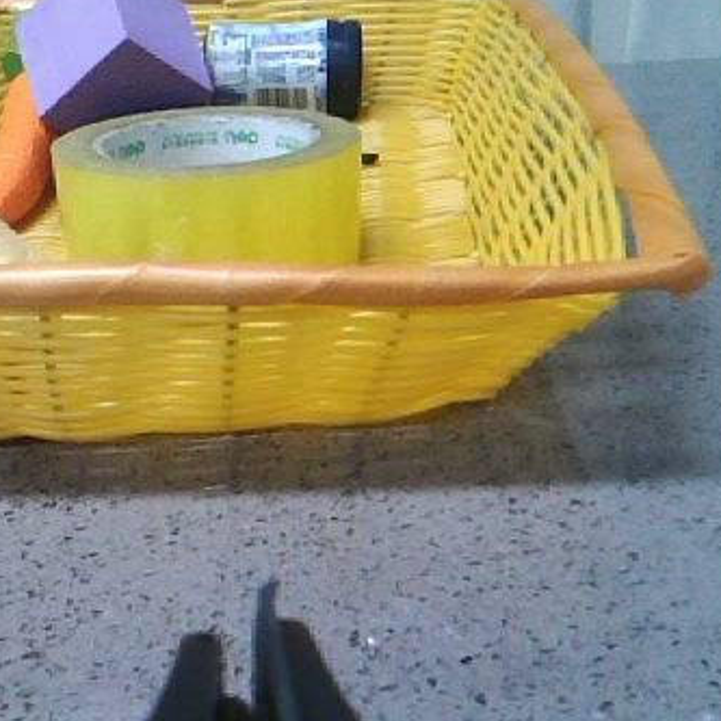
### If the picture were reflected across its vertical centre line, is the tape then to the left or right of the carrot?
Left

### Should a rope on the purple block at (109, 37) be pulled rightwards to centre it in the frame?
Yes

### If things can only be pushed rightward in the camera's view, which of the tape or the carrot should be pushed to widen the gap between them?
The tape

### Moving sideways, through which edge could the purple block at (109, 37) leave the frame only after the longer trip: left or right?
Right

